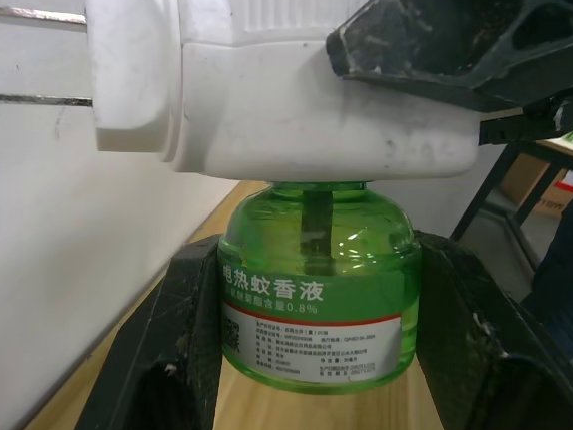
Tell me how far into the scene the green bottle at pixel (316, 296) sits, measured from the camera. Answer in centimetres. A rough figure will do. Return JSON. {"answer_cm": 7}
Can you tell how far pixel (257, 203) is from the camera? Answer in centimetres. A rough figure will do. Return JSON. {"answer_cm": 8}
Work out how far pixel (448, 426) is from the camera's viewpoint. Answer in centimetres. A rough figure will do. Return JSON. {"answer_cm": 7}
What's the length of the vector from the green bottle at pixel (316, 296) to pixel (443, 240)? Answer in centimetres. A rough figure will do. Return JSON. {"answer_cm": 3}
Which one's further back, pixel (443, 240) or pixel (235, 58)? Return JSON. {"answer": "pixel (443, 240)"}
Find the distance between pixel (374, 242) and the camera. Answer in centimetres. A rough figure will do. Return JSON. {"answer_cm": 7}
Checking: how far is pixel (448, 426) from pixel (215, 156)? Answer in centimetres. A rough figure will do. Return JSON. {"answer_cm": 6}
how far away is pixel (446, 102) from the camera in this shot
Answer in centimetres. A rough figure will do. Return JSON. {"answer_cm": 6}
